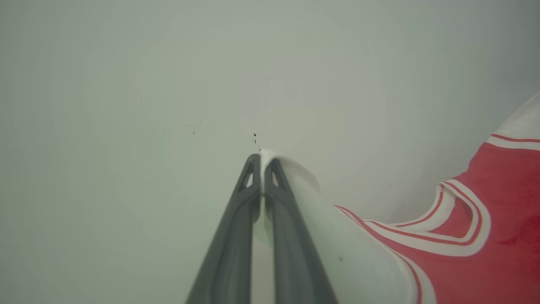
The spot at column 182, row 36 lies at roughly 0.361 m from the camera.
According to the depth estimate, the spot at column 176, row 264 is 0.330 m from the camera.
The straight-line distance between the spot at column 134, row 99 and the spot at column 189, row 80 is 0.097 m.
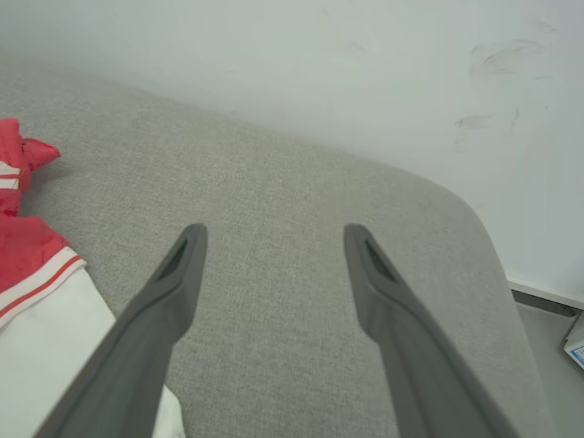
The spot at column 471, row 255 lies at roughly 0.363 m from the camera.
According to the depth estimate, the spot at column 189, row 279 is 0.086 m from the camera.
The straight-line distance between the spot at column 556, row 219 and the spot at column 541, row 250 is 0.085 m.
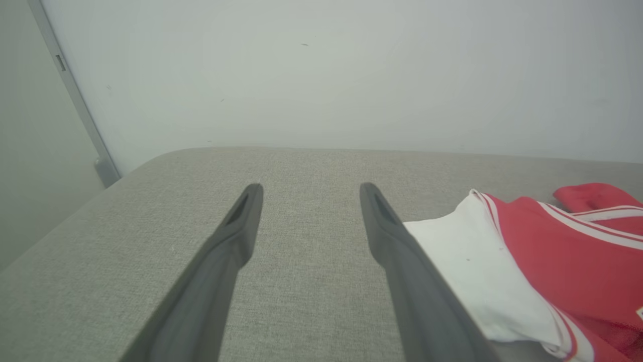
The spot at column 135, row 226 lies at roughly 0.277 m from the camera.
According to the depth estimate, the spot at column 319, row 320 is 0.184 m from the camera.
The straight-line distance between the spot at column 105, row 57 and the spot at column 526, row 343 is 0.872 m.
